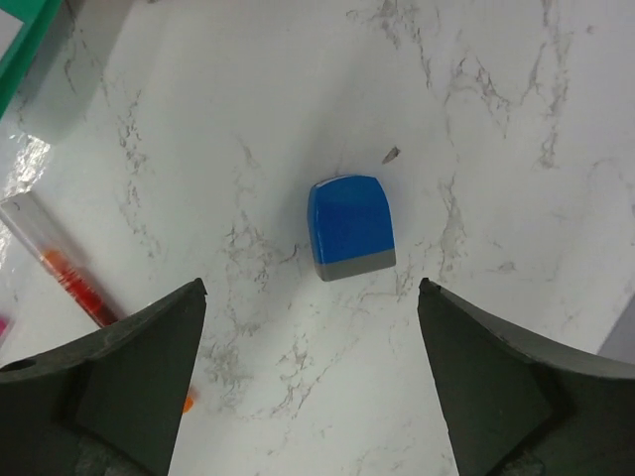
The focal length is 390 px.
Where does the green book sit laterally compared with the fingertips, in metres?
0.104 m left.
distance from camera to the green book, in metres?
0.141 m.
